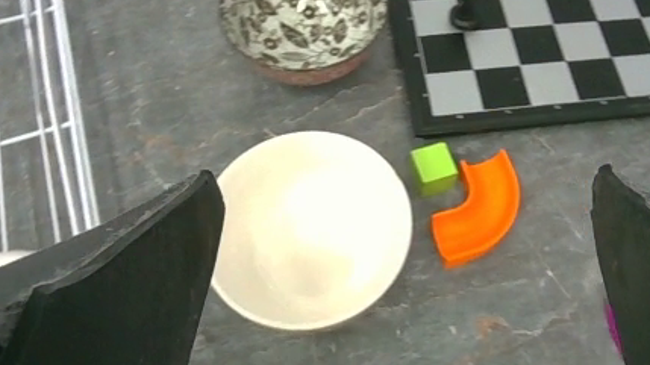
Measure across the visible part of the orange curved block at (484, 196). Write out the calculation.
Real size ≈ 8.7 cm
Endpoints: (447, 266), (508, 154)
Size in the image = sqrt((508 - 447)^2 + (266 - 154)^2) = 128 px
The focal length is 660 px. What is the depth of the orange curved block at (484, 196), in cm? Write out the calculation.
Depth = focal length * real size / size in the image = 660 * 8.7 / 128 = 44.9 cm
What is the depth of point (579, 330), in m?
0.400
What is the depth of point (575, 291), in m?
0.413
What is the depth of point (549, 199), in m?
0.447
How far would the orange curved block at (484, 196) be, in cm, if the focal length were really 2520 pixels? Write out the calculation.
Depth = focal length * real size / size in the image = 2520 * 8.7 / 128 = 171.3 cm
